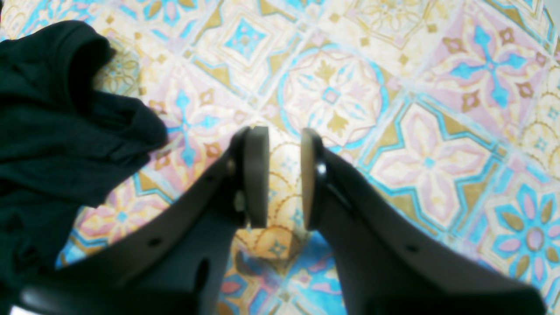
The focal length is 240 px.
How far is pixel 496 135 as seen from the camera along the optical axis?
0.560ft

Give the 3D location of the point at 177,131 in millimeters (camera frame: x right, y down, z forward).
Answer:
(-80, -21, 189)

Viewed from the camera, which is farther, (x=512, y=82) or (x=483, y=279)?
(x=512, y=82)

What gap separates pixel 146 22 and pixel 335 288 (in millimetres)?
259

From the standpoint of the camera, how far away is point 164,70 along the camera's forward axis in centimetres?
19.6

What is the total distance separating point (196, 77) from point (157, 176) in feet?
0.278

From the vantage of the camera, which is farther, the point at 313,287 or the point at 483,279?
the point at 313,287

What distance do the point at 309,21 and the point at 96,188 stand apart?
211 millimetres

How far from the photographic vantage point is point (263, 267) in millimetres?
171

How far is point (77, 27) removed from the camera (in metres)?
0.177

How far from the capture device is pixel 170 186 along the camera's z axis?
0.183 metres

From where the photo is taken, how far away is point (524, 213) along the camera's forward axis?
0.534 ft

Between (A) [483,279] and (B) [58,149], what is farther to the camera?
(B) [58,149]

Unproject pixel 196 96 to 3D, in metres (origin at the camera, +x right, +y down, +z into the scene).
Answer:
(-0.066, -0.049, 0.191)

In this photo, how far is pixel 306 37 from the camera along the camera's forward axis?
191mm

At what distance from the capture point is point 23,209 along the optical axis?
180 mm

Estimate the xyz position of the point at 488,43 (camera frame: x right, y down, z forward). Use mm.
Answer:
(158, -87, 180)

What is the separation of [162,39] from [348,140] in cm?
17.5

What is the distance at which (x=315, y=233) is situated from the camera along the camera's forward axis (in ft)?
0.560

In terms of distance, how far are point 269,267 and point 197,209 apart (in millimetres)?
120

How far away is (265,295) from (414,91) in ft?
0.604
